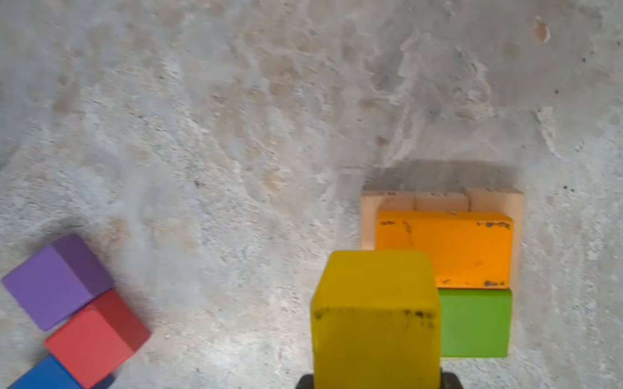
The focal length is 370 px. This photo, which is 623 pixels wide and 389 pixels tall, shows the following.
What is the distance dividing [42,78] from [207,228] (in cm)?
9.6

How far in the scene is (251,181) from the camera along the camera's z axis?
188mm

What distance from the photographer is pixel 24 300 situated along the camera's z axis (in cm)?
19.9

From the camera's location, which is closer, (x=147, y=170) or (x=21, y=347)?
(x=147, y=170)

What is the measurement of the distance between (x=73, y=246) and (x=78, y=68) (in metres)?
0.077

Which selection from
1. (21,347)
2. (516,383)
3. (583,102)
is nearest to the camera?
(583,102)

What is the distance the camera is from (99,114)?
0.635 feet

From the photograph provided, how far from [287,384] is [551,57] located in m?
0.201

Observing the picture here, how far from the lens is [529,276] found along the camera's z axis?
0.175 metres

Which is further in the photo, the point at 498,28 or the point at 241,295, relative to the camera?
the point at 241,295

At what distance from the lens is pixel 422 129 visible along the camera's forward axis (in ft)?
0.561

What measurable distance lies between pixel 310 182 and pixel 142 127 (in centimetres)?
8.1

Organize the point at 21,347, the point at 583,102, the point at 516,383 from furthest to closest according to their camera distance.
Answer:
the point at 21,347 → the point at 516,383 → the point at 583,102

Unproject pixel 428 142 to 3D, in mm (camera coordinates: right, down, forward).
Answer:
(56, -23, 171)

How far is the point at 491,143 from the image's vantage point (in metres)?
0.167

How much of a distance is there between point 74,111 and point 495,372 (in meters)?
0.239

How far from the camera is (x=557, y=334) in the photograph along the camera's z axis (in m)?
0.178

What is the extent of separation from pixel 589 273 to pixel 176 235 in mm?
208

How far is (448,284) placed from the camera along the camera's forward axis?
15.2 centimetres

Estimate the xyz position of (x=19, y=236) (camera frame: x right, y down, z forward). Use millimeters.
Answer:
(-137, 18, 211)

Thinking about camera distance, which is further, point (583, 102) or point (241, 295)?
point (241, 295)

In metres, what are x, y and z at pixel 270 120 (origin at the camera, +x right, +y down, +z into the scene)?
(-0.018, -0.032, 0.182)

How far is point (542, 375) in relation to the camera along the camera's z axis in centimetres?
18.3
